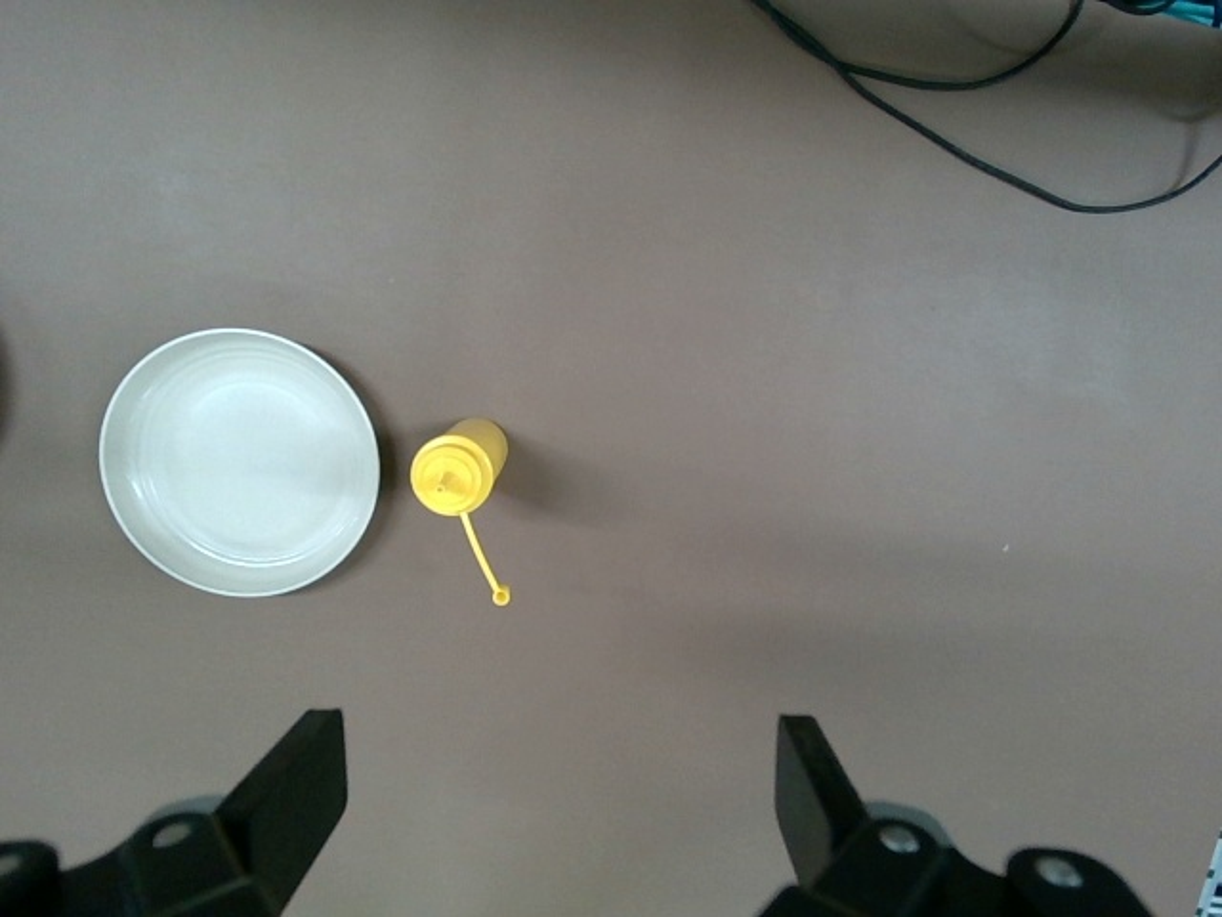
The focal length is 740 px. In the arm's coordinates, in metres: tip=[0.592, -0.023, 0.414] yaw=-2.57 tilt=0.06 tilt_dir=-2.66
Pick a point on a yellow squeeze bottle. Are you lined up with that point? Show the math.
Yellow squeeze bottle: at (455, 467)
Going straight down, the gripper lands at: (565, 474)
Gap right in the picture: about -0.061 m
Gap up in the picture: about 0.026 m
Picture right, in the arm's axes = (cos(yaw), sin(yaw)) = (cos(-2.57), sin(-2.57)) = (-0.841, -0.541)
Picture up, in the arm's axes = (-sin(yaw), cos(yaw)) = (0.541, -0.841)
Move = gap right * picture right + gap up * picture up = -0.061 * (-0.841, -0.541) + 0.026 * (0.541, -0.841) = (0.065, 0.011) m
Goal = tip + move = (0.592, -0.023) + (0.065, 0.011) = (0.657, -0.012) m
Distance to move = sqrt(0.065^2 + 0.011^2) = 0.066 m
Lined up (within 0.02 m)? 0.066 >= 0.02, so no
